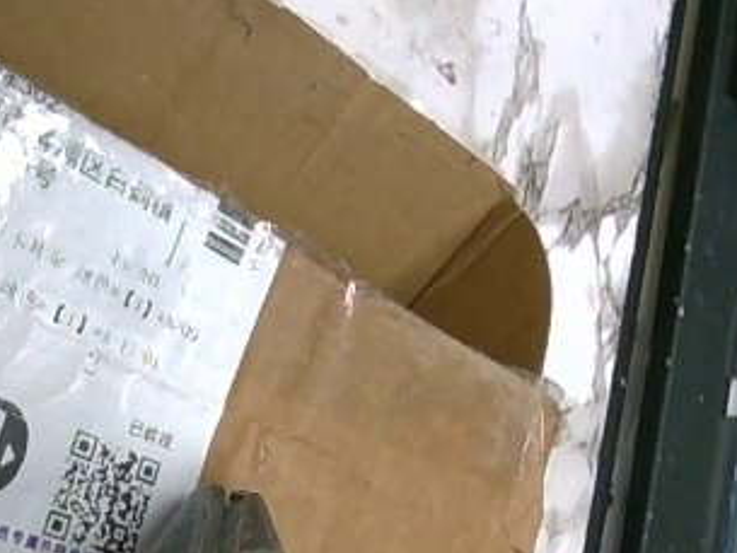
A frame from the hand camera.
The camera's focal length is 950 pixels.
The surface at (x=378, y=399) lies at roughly 17.2 centimetres from the camera.
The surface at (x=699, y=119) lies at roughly 40.9 centimetres from the camera.
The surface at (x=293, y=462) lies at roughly 15.7 centimetres from the camera.
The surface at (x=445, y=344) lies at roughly 18.4 centimetres from the camera.
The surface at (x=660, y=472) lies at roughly 37.2 centimetres from the camera.
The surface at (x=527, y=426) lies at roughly 20.0 centimetres from the camera.
